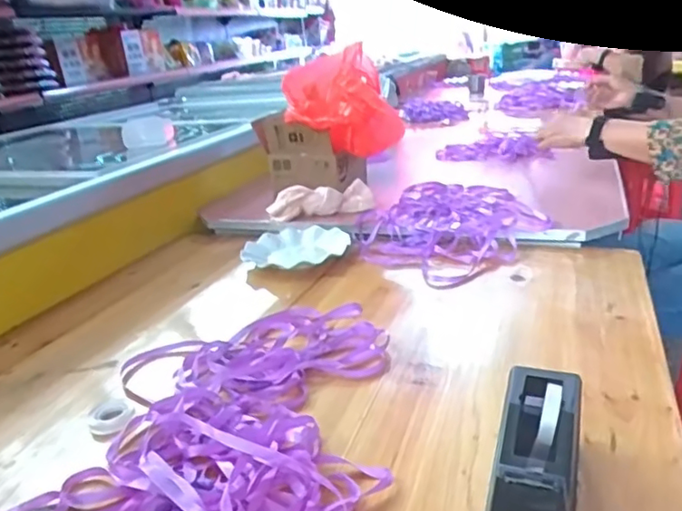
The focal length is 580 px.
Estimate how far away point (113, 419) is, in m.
0.601
